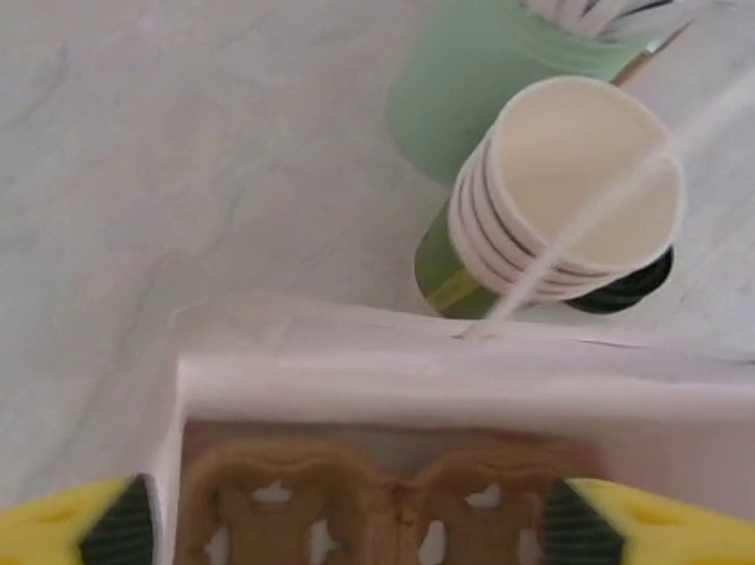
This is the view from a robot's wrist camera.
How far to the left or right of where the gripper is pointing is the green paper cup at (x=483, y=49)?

right: 6.7 cm

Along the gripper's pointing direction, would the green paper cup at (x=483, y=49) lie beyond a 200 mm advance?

yes

